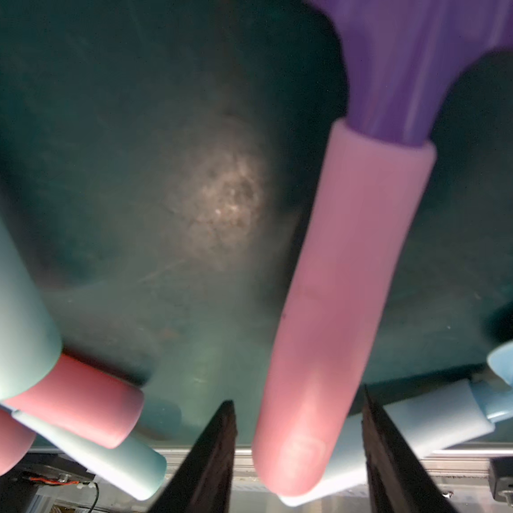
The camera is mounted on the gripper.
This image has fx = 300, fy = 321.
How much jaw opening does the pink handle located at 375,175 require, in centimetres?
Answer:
2.1 centimetres
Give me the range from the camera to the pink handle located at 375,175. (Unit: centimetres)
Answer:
5.0 centimetres
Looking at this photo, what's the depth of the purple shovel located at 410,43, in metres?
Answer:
0.042 metres
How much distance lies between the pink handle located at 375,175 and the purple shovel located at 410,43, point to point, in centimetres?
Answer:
1.8 centimetres
